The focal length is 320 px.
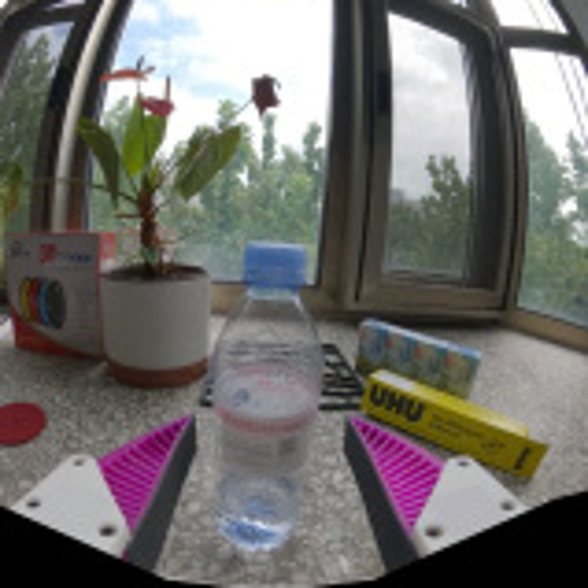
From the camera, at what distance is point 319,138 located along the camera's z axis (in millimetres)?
791

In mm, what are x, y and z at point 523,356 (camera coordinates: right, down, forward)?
(572, 151, 636)

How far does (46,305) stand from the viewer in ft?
1.374

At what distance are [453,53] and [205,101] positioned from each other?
838 mm

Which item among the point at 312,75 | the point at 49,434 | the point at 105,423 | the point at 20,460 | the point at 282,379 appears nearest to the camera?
the point at 282,379

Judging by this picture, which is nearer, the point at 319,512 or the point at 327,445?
the point at 319,512

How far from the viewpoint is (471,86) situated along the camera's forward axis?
77.7 centimetres

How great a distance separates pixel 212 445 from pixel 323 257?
607 mm

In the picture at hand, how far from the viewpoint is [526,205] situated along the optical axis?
31.87 inches

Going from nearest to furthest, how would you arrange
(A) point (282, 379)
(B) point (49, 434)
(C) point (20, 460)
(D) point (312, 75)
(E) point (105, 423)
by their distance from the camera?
1. (A) point (282, 379)
2. (C) point (20, 460)
3. (B) point (49, 434)
4. (E) point (105, 423)
5. (D) point (312, 75)

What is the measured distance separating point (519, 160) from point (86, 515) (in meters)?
1.171

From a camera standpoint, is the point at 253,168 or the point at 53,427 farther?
the point at 253,168

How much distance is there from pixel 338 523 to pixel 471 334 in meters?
0.754

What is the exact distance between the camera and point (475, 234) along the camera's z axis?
2.904ft

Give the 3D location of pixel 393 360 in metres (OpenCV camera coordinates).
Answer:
(0.155, 0.102, 0.477)

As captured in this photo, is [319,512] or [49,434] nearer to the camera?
[319,512]

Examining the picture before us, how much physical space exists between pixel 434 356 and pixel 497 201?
27.84 inches

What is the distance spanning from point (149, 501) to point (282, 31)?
1027 mm

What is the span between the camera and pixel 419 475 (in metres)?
0.098

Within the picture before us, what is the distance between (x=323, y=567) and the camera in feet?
0.555

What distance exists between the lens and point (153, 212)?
1.401ft

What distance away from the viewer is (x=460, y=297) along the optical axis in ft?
2.710

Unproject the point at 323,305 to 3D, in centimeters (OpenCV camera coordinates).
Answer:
(7.9, 2.9, 85.9)
